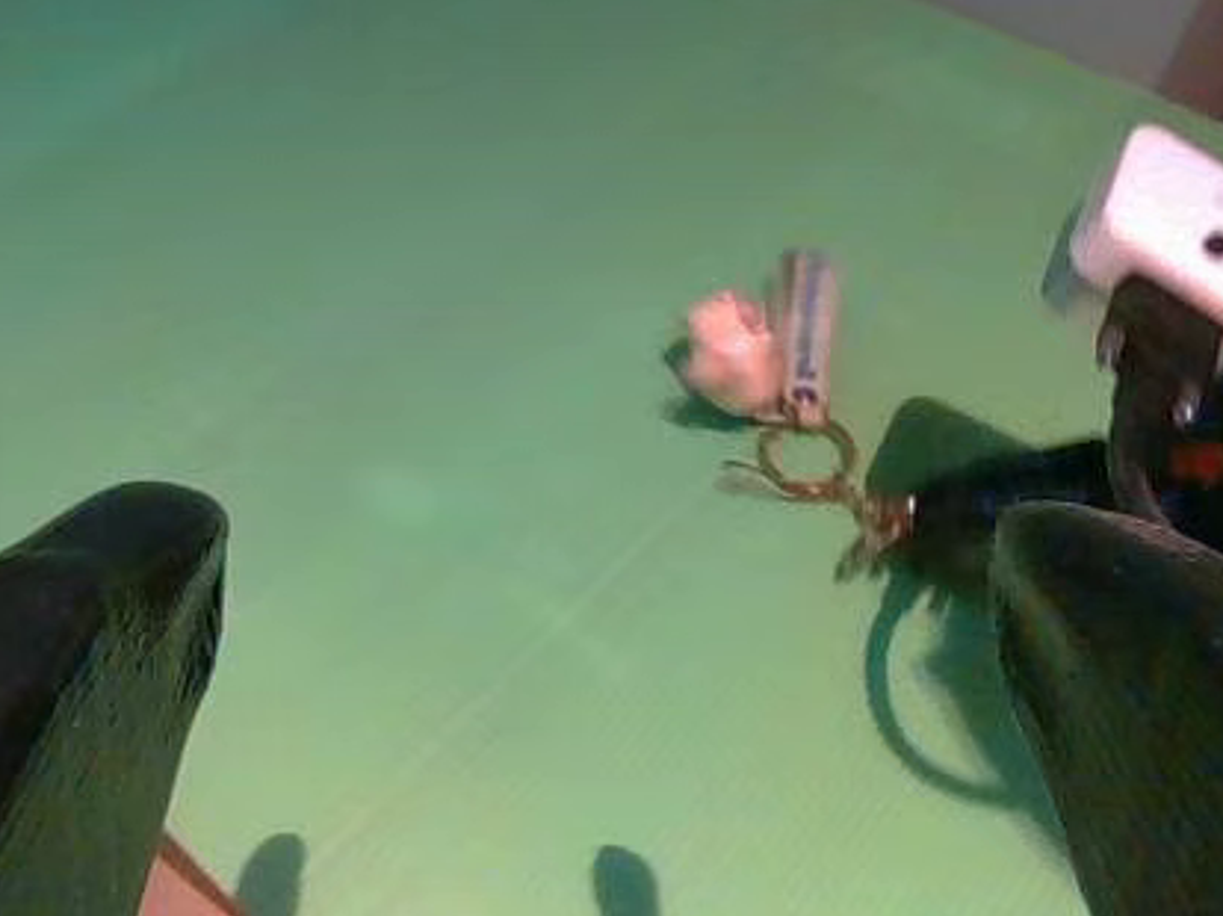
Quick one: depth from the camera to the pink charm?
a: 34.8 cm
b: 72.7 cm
a
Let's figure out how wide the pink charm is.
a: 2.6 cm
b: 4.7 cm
a
